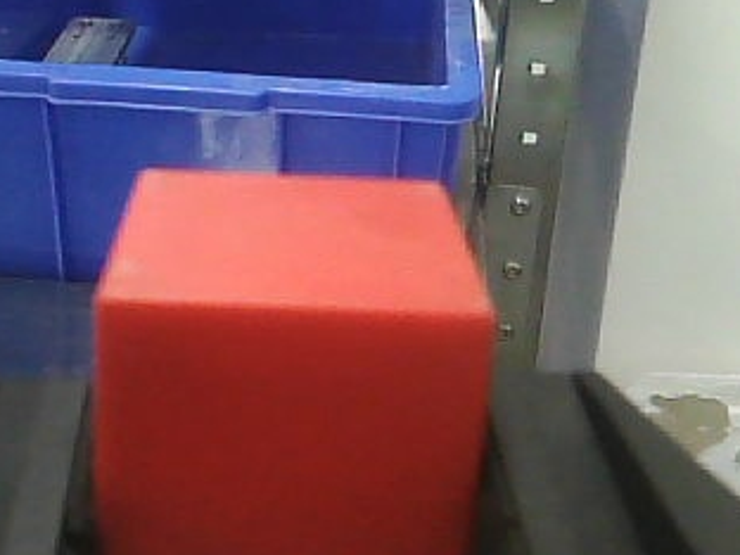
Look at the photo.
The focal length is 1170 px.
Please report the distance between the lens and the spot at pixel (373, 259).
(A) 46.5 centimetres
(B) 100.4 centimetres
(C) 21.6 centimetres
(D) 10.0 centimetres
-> D
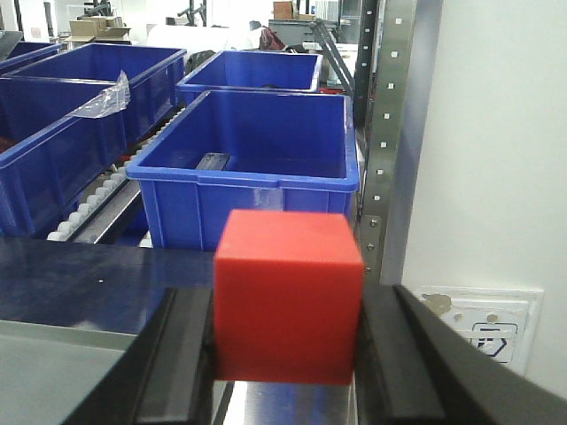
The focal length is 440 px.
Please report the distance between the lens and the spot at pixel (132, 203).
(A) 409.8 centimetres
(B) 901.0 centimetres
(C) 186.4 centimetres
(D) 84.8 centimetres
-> D
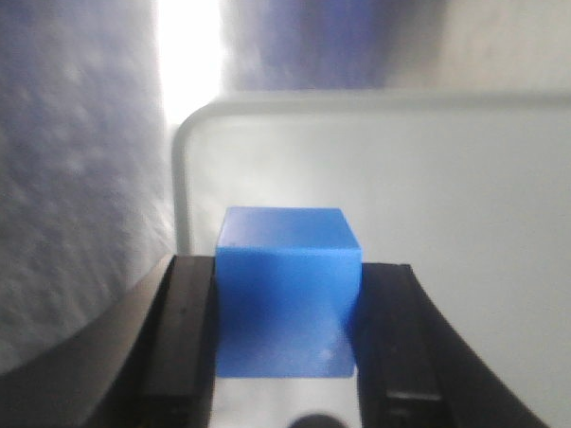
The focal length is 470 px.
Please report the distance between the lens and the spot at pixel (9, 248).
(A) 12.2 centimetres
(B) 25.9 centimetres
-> B
